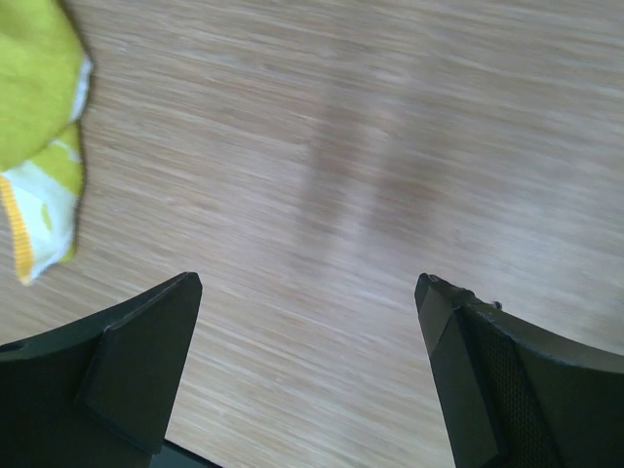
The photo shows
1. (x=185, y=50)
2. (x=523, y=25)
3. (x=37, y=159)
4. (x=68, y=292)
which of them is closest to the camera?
(x=523, y=25)

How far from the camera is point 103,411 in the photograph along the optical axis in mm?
82

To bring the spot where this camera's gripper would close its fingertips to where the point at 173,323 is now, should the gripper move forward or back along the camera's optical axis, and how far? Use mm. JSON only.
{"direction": "back", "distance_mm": 28}

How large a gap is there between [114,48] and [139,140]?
65 millimetres

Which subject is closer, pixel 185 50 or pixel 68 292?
pixel 185 50

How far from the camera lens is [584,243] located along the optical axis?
0.212 m

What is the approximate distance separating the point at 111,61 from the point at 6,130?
85mm

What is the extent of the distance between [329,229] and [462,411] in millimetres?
159

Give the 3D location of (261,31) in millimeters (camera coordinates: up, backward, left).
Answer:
(126, -236, 32)

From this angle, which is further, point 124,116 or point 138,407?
point 124,116

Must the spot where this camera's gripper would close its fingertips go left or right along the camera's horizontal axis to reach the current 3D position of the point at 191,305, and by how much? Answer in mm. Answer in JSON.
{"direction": "left", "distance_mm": 41}

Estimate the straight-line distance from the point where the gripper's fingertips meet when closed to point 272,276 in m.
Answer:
0.127

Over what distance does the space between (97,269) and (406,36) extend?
0.293m

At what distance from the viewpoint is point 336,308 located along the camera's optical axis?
264mm

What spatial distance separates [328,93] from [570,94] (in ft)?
0.432

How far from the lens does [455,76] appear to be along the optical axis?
8.34 inches

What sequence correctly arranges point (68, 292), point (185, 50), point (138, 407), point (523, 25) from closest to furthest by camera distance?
point (138, 407) < point (523, 25) < point (185, 50) < point (68, 292)

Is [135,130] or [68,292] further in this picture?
[68,292]

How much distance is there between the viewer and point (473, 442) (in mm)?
99

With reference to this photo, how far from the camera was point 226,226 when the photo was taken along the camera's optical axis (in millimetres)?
274

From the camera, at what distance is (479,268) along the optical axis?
0.759 feet

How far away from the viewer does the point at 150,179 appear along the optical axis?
283 mm

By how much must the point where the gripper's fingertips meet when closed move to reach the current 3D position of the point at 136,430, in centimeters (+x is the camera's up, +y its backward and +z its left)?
(-3.3, 5.1, 4.3)

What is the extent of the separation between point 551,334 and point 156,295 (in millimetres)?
105

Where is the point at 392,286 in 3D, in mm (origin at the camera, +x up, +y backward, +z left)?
(-34, -249, -52)

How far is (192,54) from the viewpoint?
0.252 m

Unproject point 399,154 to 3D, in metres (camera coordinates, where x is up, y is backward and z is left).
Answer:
(0.048, -0.230, -0.052)
